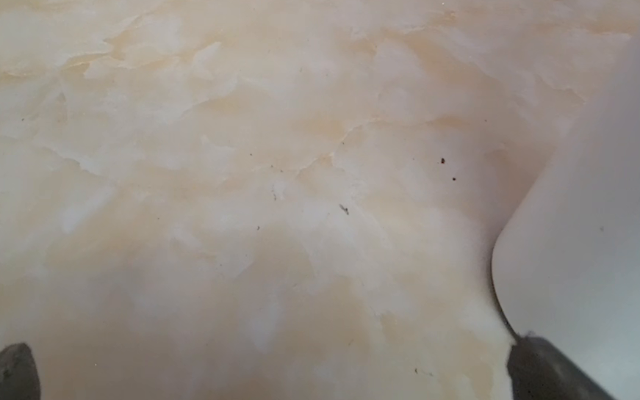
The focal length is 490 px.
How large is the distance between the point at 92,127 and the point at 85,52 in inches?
1.87

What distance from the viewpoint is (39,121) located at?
0.666 ft

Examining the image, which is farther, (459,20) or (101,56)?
(459,20)

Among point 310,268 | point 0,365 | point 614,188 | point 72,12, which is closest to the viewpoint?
point 0,365

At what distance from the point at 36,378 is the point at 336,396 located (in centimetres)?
9.7

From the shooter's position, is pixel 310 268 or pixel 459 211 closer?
pixel 310 268

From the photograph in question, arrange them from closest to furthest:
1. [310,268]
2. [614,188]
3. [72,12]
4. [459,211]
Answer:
[614,188]
[310,268]
[459,211]
[72,12]

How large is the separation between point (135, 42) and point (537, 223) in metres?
0.19

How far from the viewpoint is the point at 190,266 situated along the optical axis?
0.18 metres

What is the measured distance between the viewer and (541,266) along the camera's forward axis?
0.534ft

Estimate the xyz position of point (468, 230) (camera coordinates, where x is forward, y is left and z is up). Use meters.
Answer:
(0.203, -0.056, -0.009)

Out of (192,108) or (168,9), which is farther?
(168,9)

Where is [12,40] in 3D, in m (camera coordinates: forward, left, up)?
(0.224, 0.156, 0.075)

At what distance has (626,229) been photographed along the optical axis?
0.427ft

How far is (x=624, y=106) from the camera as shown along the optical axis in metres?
0.12

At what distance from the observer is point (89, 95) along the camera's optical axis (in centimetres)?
21.3

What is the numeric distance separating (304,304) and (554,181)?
0.287ft

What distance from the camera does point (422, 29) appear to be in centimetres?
26.3

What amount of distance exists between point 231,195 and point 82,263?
0.193 feet

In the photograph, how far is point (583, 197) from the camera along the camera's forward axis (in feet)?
0.46

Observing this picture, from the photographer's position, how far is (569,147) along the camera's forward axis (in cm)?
14.6

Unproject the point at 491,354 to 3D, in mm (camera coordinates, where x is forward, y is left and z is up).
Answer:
(181, -55, -45)

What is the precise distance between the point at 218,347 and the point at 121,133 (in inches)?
3.73
